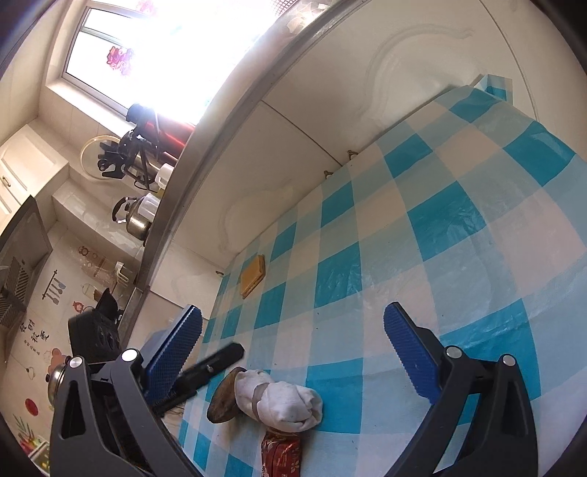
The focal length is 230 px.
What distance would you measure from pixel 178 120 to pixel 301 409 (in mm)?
884

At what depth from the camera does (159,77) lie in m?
0.716

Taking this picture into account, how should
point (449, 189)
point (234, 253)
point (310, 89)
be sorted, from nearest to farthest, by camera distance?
1. point (449, 189)
2. point (310, 89)
3. point (234, 253)

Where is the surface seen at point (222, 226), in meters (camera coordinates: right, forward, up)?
(-0.156, 0.467, 0.036)

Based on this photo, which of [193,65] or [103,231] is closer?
[193,65]

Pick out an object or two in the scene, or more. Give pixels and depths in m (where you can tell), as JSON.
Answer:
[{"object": "crumpled white wad", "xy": [283, 402], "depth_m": 0.126}, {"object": "red wrapper", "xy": [281, 457]}]

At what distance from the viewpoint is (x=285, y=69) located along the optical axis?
238 mm

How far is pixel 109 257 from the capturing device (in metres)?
1.013

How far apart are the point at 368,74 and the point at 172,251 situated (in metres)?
0.592

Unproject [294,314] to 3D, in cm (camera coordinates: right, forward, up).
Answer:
(0.0, 23.1, -7.5)

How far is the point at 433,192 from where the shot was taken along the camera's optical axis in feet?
0.544

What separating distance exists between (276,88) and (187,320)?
30.2 centimetres

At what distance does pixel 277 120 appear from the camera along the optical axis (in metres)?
0.297

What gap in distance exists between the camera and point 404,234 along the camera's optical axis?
0.562 feet

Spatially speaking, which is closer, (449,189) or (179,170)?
(449,189)

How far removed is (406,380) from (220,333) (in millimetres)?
332

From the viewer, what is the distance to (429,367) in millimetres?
61

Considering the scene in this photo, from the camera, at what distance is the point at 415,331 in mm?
78
